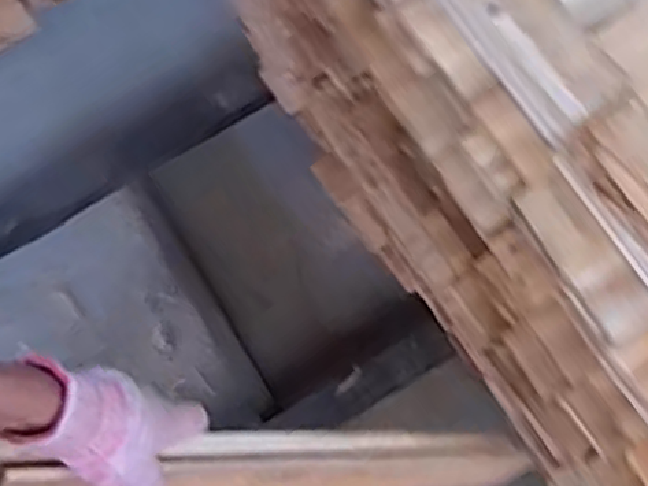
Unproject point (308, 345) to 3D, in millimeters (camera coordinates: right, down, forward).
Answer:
(-19, 147, 1239)

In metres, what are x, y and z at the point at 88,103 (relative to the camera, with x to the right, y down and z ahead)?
(-0.372, -0.222, 1.403)

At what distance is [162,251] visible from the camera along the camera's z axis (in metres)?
1.305

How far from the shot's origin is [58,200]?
126.2 cm

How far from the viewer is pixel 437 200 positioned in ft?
2.774

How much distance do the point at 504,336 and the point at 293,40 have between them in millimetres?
418

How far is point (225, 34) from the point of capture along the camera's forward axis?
1.333m

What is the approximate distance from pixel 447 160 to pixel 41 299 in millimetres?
733

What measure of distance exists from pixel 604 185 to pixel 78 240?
82.7 cm

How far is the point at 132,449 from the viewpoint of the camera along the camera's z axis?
583 millimetres

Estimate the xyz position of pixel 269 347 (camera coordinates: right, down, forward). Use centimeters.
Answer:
(-7.8, 15.2, 126.5)

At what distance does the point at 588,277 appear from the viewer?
68.2 centimetres

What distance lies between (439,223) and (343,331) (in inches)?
14.88

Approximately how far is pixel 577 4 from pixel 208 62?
0.710m

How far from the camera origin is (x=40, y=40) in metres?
1.445

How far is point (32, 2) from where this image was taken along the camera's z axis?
3.734 ft

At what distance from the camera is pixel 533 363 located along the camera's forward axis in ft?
2.672
